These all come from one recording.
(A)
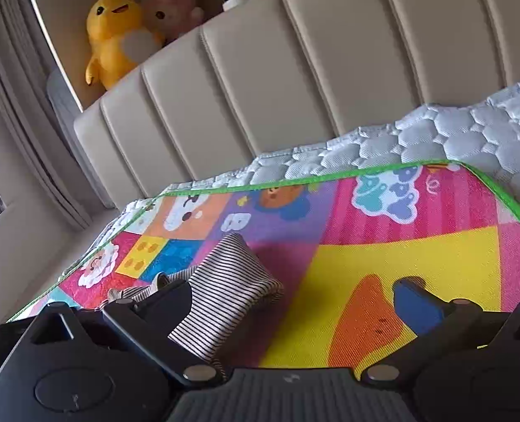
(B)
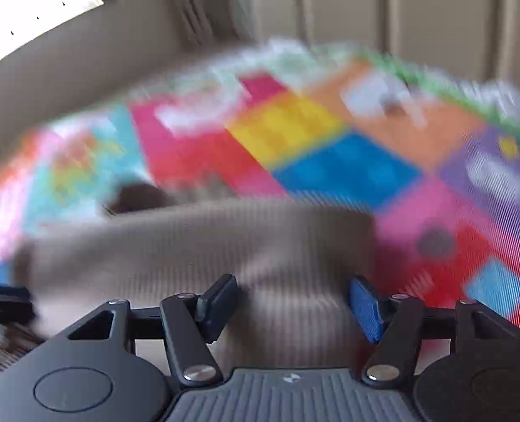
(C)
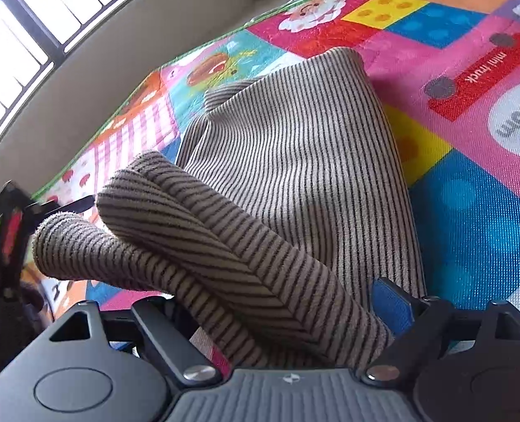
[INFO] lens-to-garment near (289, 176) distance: 17.9 centimetres
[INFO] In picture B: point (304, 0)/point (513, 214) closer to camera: Point (513, 214)
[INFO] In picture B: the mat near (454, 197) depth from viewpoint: 19.0 centimetres
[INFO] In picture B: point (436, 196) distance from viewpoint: 19.6 centimetres
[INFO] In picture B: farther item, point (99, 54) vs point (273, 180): Point (99, 54)
